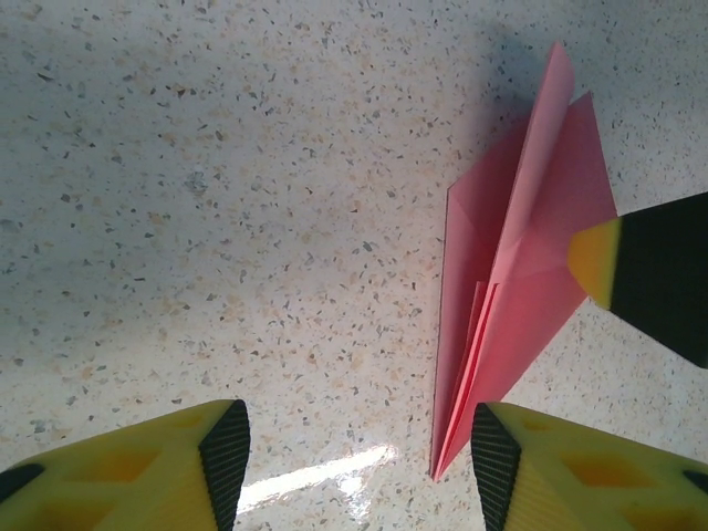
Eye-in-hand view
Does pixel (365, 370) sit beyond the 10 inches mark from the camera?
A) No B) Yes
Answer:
A)
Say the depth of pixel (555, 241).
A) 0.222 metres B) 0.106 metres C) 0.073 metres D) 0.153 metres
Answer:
A)
